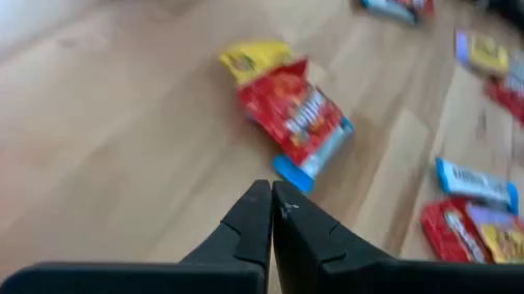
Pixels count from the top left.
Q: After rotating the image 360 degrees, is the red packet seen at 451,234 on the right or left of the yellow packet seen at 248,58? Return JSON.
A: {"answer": "right"}
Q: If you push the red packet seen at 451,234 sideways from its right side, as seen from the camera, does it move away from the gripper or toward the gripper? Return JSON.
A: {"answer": "toward the gripper"}
